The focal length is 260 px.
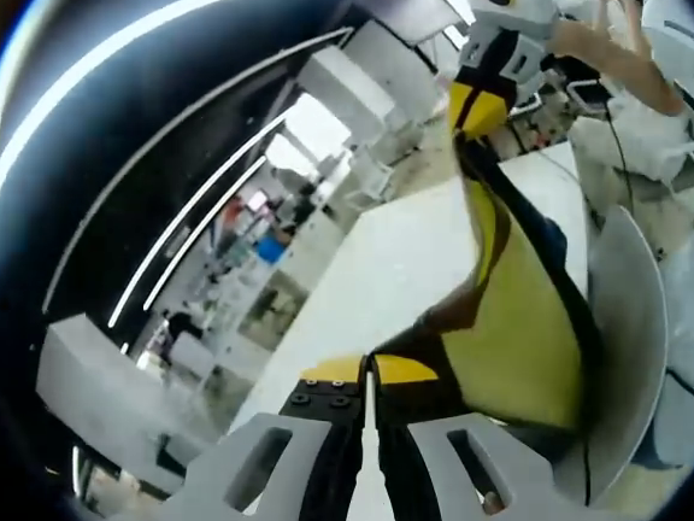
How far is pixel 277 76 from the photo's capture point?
10.776 feet

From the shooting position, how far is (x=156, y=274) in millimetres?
4896

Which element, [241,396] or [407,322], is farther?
[241,396]

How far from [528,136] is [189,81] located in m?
3.472

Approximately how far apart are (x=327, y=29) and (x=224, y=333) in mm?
4846

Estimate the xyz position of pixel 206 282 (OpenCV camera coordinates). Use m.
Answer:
(-3.572, 0.603, 5.791)

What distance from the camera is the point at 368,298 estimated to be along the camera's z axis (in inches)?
35.17

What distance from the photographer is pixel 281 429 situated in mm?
57

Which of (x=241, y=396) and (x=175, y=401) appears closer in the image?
(x=175, y=401)

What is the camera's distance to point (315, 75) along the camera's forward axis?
3.645 m

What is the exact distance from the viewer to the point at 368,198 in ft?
8.295

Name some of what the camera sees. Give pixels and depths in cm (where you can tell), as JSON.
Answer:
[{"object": "white table", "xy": [392, 264], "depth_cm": 91.9}, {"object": "pale grey rounded board", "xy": [633, 325]}]

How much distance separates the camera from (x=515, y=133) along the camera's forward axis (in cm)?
145.8

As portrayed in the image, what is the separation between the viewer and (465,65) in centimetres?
15.2

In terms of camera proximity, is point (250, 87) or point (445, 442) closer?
point (445, 442)

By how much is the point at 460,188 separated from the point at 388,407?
96.0 cm

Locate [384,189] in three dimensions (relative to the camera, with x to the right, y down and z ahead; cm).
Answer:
(39.6, -74.1, 260.3)

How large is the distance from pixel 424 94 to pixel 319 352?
4.900m
